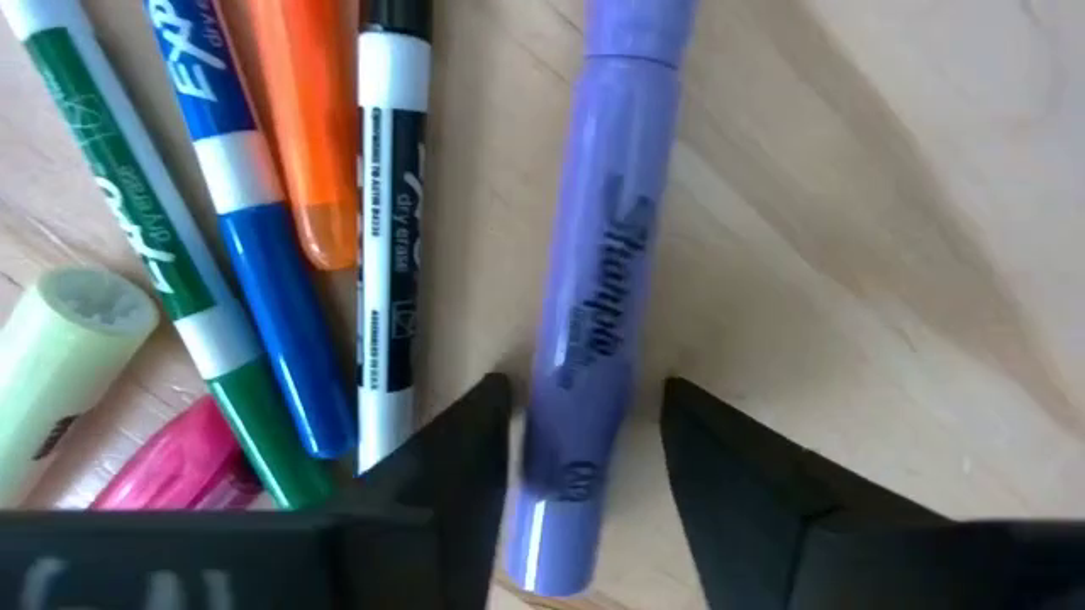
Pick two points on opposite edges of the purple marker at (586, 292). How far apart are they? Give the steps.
Physical span: about 1.4 cm
Edge pixels: (548, 287), (644, 302)
Span in the image = sqrt((644 - 548)^2 + (302 - 287)^2) = 97 px
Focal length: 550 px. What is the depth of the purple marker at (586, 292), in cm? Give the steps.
Depth = focal length * physical span / span in the image = 550 * 1.4 / 97 = 7.9 cm
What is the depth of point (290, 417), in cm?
9.2
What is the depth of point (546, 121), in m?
0.08
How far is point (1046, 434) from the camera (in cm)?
9.6
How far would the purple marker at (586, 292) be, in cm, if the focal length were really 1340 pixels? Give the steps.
Depth = focal length * physical span / span in the image = 1340 * 1.4 / 97 = 19.3 cm
